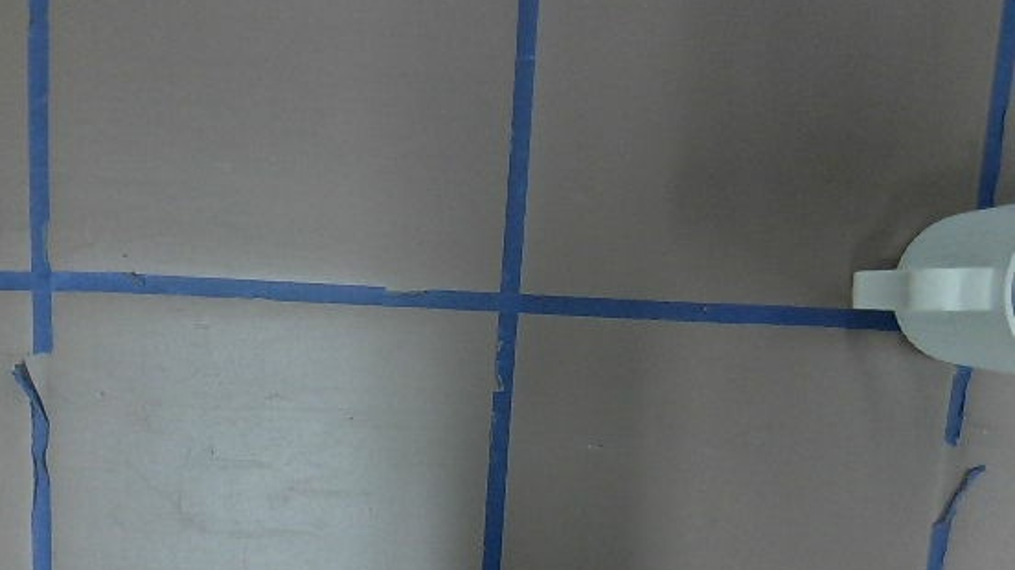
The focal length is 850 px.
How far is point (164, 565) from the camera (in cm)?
46.0
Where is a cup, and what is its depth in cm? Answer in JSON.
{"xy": [947, 293], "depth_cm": 35.9}
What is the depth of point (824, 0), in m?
0.420
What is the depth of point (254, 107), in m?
0.427
